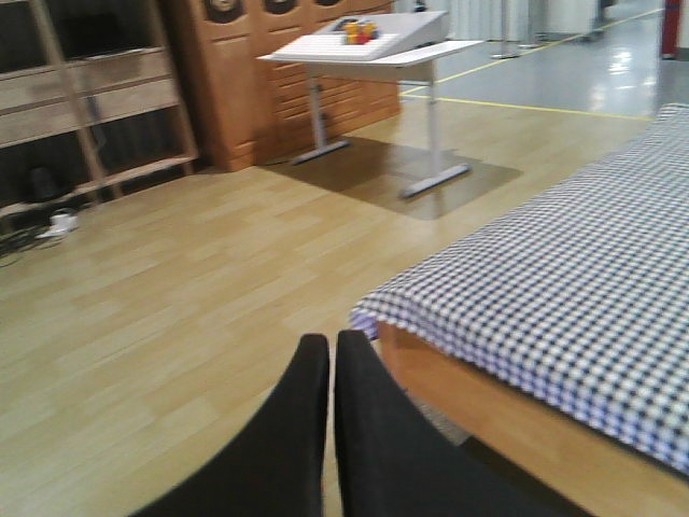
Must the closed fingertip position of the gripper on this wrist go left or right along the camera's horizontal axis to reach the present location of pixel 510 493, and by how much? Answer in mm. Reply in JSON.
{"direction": "right", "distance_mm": 20}

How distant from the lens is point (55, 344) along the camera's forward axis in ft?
6.150

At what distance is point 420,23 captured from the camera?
2.556 metres

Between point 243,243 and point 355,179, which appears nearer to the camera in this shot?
point 243,243

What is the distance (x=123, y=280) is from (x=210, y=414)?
1000mm

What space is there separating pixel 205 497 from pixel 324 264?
6.855 feet

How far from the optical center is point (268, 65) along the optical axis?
3.357m

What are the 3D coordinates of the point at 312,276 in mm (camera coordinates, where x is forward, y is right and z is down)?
(2077, -79, 155)

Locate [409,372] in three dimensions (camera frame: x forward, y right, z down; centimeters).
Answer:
(112.2, 16.1, 28.5)

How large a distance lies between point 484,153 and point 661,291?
2369 millimetres

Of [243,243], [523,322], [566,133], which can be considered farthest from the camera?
[566,133]

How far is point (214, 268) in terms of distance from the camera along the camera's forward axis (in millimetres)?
2237

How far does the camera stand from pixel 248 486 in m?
0.064

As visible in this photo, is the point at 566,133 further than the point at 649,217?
Yes

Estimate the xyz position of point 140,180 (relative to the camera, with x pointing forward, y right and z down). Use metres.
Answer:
(3.410, -1.226, -0.358)

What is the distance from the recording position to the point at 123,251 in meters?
2.513

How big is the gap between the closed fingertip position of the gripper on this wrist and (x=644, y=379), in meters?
0.764

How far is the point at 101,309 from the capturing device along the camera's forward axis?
6.723 ft

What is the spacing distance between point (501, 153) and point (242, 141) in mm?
1575

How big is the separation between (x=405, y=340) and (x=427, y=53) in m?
1.761

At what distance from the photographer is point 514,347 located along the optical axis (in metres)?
0.854

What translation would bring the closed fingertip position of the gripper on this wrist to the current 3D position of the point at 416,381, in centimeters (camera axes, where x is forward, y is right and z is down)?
(100.1, 17.4, 27.5)

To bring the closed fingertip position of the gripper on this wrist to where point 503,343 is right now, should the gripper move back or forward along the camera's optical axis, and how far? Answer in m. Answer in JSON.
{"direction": "forward", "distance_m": 0.746}

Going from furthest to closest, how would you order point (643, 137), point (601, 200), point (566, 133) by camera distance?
point (566, 133) → point (643, 137) → point (601, 200)

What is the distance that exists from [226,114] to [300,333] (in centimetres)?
192.4

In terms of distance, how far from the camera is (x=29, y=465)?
1380 millimetres
